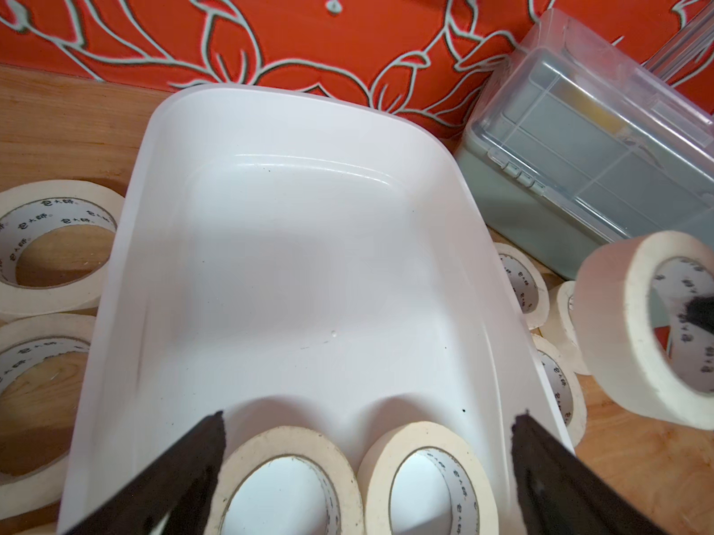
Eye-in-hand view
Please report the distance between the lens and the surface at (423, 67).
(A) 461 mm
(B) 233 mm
(A)
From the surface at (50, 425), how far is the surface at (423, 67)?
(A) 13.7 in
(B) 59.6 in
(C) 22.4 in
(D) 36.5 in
(C)
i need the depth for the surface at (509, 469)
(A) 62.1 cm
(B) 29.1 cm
(B)
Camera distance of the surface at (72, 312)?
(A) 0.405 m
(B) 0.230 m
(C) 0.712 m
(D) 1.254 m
(B)
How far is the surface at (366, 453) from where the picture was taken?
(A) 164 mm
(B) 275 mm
(B)
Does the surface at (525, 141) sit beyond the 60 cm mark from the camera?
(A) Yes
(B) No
(B)
